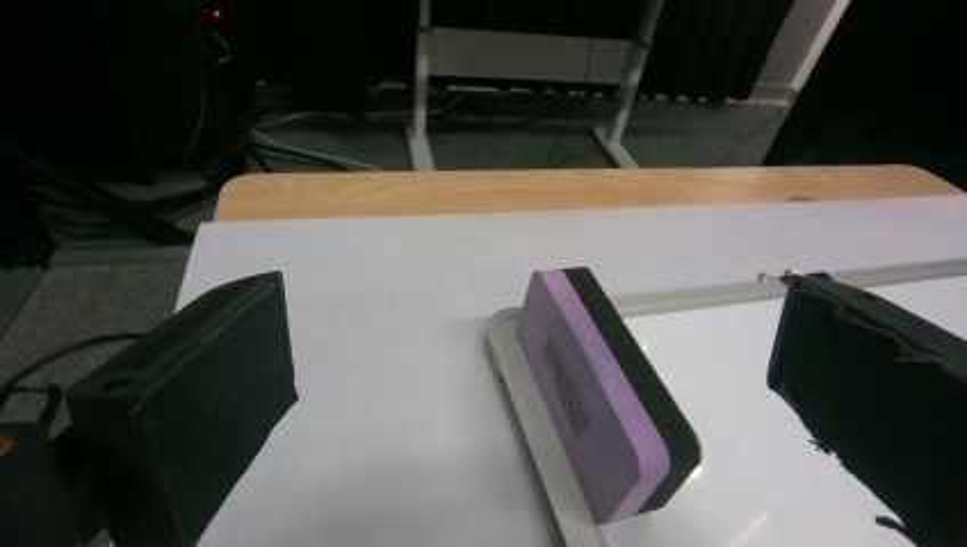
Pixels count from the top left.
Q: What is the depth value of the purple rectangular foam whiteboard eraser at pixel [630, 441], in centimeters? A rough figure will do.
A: 17cm.
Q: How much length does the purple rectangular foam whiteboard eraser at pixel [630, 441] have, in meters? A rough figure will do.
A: 0.11m.
